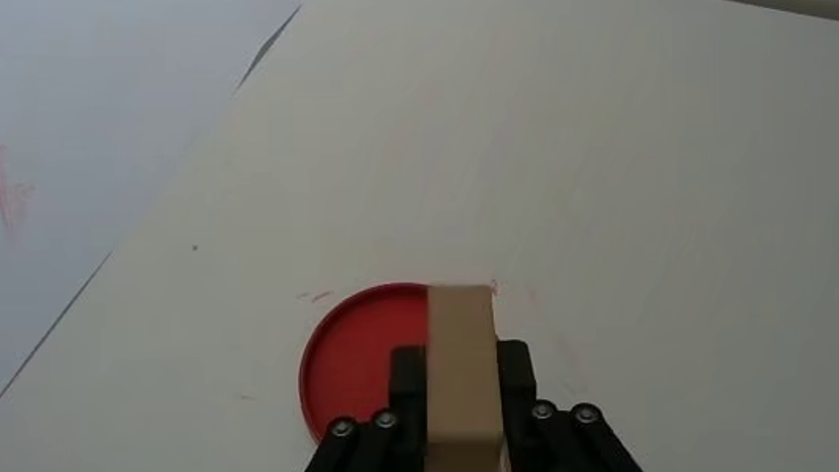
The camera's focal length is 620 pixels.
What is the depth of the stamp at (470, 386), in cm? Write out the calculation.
True span ≈ 1.8 cm
Edge pixels: (428, 386), (499, 386)
Span in pixels = 499 - 428 = 71 px
Depth = focal length * true span / span in pixels = 620 * 1.8 / 71 = 15.7 cm
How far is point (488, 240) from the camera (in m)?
0.237
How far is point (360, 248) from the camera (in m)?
0.230
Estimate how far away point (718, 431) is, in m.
0.197
